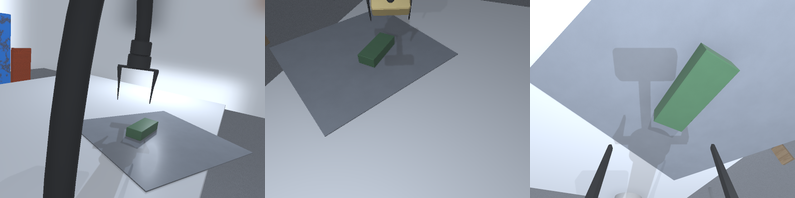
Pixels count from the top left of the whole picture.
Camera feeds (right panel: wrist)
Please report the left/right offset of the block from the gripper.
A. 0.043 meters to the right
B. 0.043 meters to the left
A
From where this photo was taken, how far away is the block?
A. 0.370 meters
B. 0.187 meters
B
